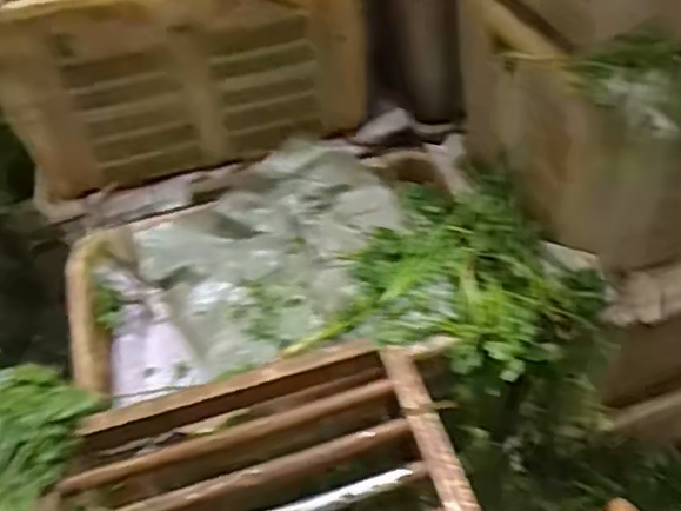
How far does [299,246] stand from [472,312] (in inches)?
14.72

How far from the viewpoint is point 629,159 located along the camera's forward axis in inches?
32.69

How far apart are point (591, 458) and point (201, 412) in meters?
0.851

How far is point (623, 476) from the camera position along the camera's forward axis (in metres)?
1.339

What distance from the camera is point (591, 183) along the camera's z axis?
912mm

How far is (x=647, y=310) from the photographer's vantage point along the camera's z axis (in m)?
1.029

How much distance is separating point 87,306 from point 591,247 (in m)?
0.779

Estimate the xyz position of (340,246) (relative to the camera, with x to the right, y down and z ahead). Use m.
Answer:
(0.002, -0.013, 1.267)

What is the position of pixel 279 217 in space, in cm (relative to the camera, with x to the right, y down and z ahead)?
(-10.9, -6.7, 134.2)

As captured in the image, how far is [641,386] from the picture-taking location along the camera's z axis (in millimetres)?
1309

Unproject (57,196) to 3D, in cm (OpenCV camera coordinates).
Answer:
(-51.8, -10.5, 139.0)

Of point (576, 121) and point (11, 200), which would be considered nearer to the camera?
point (576, 121)

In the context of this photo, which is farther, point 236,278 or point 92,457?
point 236,278

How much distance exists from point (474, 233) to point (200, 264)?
18.92 inches

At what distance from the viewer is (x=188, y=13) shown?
47.19 inches

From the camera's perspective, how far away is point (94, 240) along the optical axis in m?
1.303

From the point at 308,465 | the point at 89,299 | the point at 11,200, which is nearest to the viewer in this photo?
the point at 308,465

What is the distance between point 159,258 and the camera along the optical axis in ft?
4.299

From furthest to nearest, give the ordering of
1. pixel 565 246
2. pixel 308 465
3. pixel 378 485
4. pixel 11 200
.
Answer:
pixel 11 200
pixel 565 246
pixel 308 465
pixel 378 485

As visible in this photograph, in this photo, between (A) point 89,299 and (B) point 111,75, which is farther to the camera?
(B) point 111,75

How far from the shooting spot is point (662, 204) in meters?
0.972

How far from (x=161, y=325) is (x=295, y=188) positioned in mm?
363

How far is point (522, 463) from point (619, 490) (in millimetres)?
249
